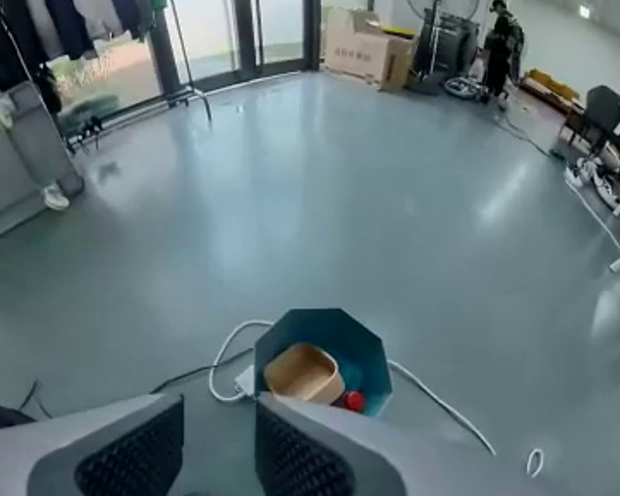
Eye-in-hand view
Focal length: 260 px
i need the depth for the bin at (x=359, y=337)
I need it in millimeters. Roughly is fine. 481
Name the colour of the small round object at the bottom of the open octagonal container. Red
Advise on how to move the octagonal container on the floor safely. Grip it by its rim and lift it straight up, keeping clear of the white cable beside it.
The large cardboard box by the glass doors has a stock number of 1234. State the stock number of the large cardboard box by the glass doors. The stock number of the large cardboard box is 1234.
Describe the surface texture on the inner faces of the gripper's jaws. Black, bumpy grid-like texture
